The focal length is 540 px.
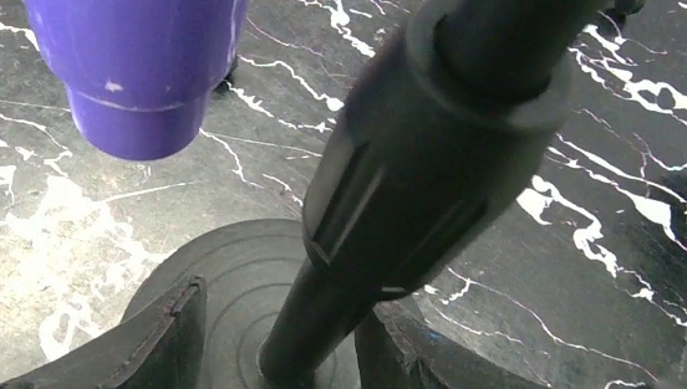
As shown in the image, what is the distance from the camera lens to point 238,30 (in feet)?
0.27

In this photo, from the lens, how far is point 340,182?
0.07m

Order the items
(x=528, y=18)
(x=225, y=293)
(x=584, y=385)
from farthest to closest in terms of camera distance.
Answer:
(x=584, y=385) → (x=225, y=293) → (x=528, y=18)

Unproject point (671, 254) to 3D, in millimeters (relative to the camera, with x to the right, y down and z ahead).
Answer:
(145, 27, 253)

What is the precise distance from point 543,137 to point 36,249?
0.588 feet

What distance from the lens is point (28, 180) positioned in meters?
0.19

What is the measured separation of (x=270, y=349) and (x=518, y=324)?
0.11 m

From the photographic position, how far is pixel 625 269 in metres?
0.24

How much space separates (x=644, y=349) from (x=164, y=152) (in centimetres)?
21.2

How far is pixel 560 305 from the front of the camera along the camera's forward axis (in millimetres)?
224

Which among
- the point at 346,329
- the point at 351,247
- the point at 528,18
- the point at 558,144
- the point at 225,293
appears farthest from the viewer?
the point at 558,144

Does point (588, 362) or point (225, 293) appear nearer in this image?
point (225, 293)

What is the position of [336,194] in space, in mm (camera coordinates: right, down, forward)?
(-1, 0, 70)

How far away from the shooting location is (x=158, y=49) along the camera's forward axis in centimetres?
6.8

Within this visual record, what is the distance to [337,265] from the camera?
0.08 meters

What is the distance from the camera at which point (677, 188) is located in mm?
275

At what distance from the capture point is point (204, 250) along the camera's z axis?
0.631 feet

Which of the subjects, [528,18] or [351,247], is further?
[351,247]

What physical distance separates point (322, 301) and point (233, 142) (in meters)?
0.13

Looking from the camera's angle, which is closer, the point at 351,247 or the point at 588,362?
the point at 351,247

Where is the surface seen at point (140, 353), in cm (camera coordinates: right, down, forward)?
(-3.5, 2.8, 8.8)

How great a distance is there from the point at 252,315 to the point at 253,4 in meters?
0.16

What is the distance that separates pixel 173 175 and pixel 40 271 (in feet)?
0.20
